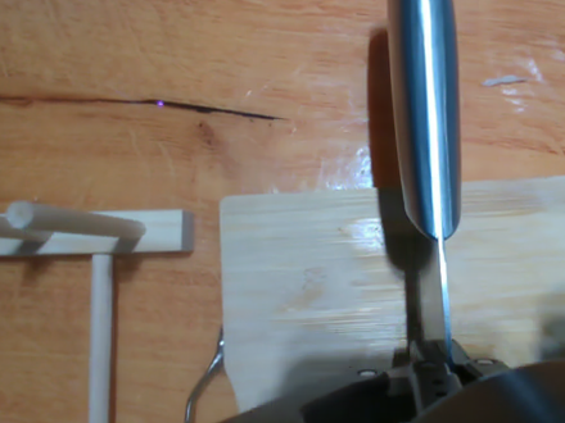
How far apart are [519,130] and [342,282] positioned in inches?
4.65

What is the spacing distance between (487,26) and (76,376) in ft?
0.877

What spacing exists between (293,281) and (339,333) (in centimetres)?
3.2

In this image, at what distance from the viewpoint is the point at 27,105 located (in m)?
0.308

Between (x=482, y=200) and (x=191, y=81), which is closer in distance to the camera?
(x=482, y=200)

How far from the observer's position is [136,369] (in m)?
0.288

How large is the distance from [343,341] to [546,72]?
168mm

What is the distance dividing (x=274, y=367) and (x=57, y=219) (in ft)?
0.391

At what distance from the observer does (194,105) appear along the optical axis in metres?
0.300

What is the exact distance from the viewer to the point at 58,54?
30.9 centimetres

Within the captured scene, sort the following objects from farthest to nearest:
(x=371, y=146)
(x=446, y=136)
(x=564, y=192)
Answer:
(x=371, y=146)
(x=564, y=192)
(x=446, y=136)

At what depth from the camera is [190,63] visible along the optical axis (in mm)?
302

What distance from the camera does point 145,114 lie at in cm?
30.2

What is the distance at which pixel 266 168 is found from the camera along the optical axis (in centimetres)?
29.3

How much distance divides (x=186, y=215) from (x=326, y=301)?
0.255ft

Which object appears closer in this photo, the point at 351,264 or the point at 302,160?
the point at 351,264

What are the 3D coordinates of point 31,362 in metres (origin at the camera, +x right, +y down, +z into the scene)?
(-0.121, 0.073, 0.294)

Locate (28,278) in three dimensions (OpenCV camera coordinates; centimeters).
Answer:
(-12.3, 3.3, 29.8)

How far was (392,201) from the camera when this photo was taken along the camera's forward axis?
0.267 metres

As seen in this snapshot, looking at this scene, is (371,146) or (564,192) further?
(371,146)

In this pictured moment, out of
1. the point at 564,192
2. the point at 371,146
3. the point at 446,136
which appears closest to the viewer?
the point at 446,136

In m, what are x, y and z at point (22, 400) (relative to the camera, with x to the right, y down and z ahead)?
(-0.124, 0.091, 0.292)

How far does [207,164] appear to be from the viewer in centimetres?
29.6
